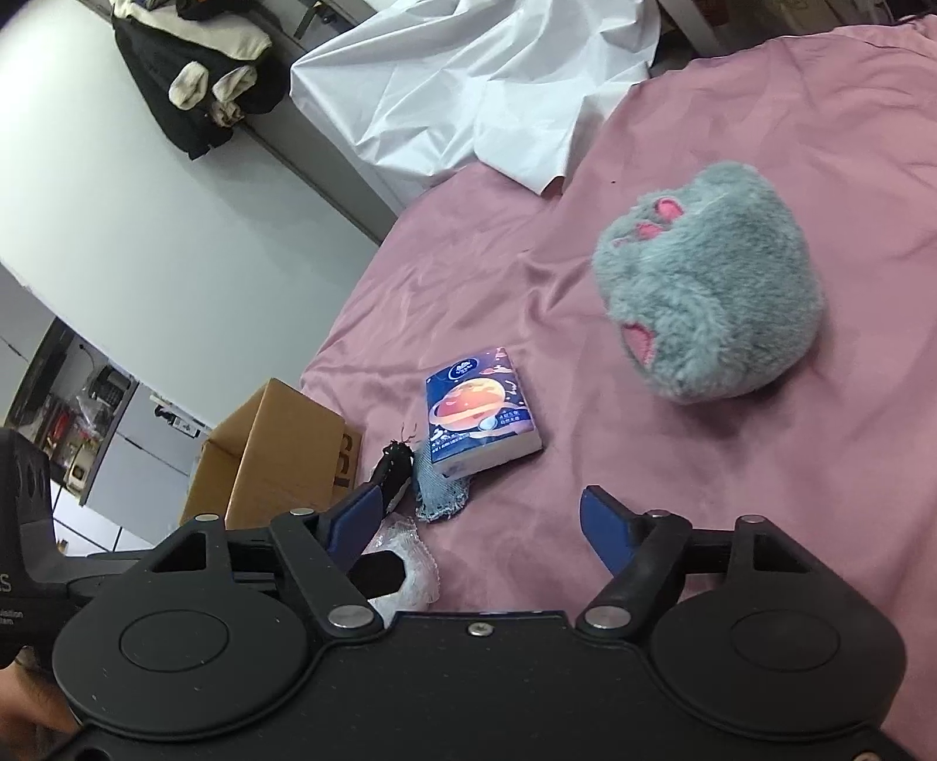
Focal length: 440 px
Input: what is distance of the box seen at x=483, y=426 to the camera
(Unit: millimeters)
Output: 199 millimeters.
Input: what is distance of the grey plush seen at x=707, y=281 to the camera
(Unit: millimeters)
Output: 109 millimeters.
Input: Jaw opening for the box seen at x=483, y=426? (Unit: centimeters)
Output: 4.9 centimeters.
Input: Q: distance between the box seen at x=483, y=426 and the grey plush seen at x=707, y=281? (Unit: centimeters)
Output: 12.0 centimeters.
